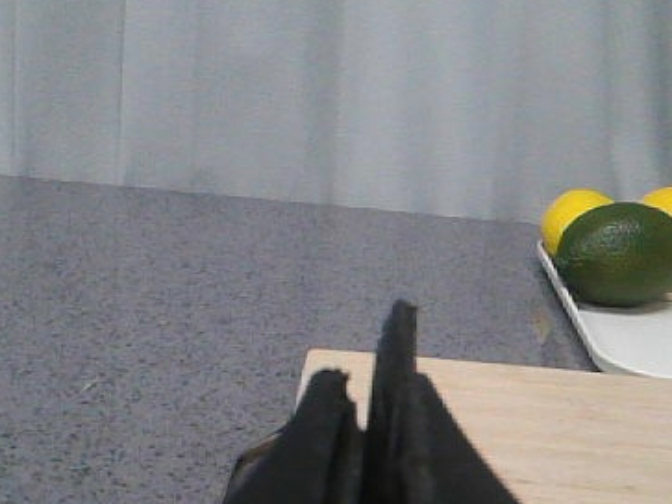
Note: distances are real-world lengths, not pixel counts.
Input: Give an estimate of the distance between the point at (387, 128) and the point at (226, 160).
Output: 14.3 cm
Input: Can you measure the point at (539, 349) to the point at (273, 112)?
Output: approx 37.5 cm
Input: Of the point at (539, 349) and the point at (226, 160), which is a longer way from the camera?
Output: The point at (226, 160), by depth.
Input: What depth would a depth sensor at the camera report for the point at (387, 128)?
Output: About 78.1 cm from the camera.
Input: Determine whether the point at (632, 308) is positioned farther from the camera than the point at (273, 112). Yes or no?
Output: no
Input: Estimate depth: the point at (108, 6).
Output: I'd say 75.8 cm.
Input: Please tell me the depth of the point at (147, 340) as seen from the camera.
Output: It's roughly 46.8 cm from the lens.
